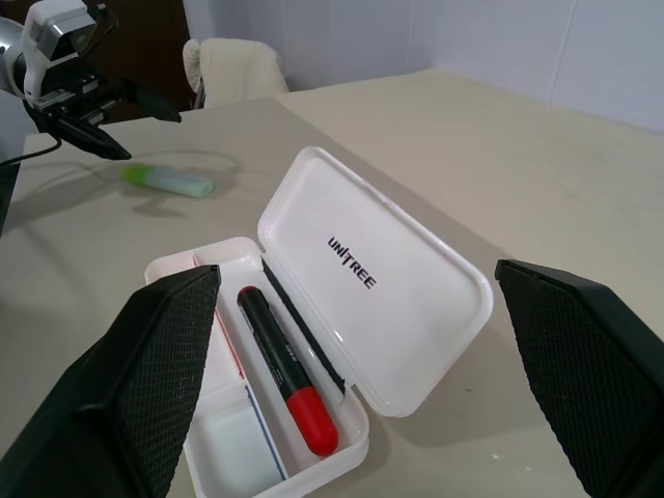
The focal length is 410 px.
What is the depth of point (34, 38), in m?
0.313
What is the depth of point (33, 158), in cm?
53.1
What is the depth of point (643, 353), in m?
0.060
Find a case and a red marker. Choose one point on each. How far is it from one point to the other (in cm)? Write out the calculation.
Case: pixel (388, 300), depth ≈ 23.8 cm
Red marker: pixel (305, 405), depth ≈ 21.6 cm
Gap across the image ≈ 7.1 cm
Depth gap = 23.8 - 21.6 = 2.2 cm
Total distance = √(gap across the image² + depth gap²) = √(7.1² + 2.2²) = 7.4 cm
